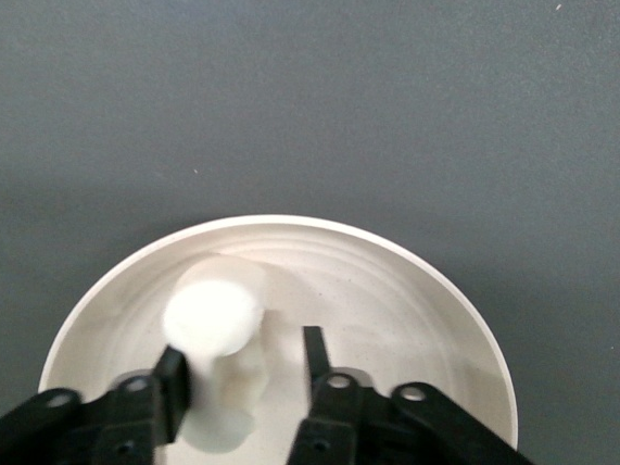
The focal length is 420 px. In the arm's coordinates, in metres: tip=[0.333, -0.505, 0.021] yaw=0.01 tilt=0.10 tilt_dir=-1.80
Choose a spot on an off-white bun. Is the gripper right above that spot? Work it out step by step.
Off-white bun: pixel (213, 318)
Spot straight below the gripper: (249, 368)
Gap right in the image ≈ -0.009 m
Gap up in the image ≈ 0.031 m
Image right, in the arm's axes = (cos(yaw), sin(yaw)) = (cos(0.01), sin(0.01)) = (1.000, 0.010)
Image up, in the arm's axes = (-sin(yaw), cos(yaw)) = (-0.010, 1.000)
Move = gap right × image right + gap up × image up = -0.009 × (1.000, 0.010) + 0.031 × (-0.010, 1.000) = (-0.009, 0.031) m
Target = tip + move = (0.333, -0.505) + (-0.009, 0.031) = (0.324, -0.474) m
Length of the move = √((-0.009)² + 0.031²) = 0.032 m
Lined up (within 0.02 m)? 0.032 ≥ 0.02, so no
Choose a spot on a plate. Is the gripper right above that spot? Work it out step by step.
Plate: pixel (446, 303)
Spot straight below the gripper: (249, 368)
Gap right in the image ≈ 0.079 m
Gap up in the image ≈ 0.021 m
Image right, in the arm's axes = (cos(yaw), sin(yaw)) = (cos(0.01), sin(0.01)) = (1.000, 0.010)
Image up, in the arm's axes = (-sin(yaw), cos(yaw)) = (-0.010, 1.000)
Move = gap right × image right + gap up × image up = 0.079 × (1.000, 0.010) + 0.021 × (-0.010, 1.000) = (0.079, 0.022) m
Target = tip + move = (0.333, -0.505) + (0.079, 0.022) = (0.412, -0.483) m
Length of the move = √(0.079² + 0.022²) = 0.082 m
Lined up (within 0.02 m)? 0.082 ≥ 0.02, so no
